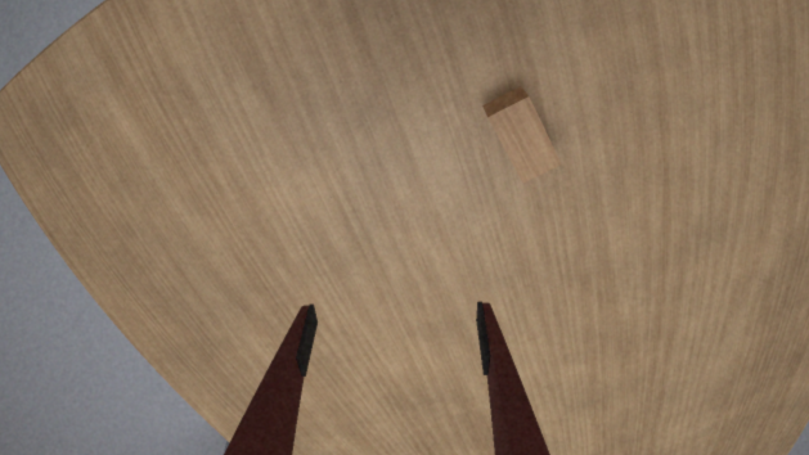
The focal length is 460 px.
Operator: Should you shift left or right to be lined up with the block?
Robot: Right
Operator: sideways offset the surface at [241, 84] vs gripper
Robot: 0.086 metres left
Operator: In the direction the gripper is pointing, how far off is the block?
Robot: 0.105 metres
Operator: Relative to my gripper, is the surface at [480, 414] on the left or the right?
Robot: Right
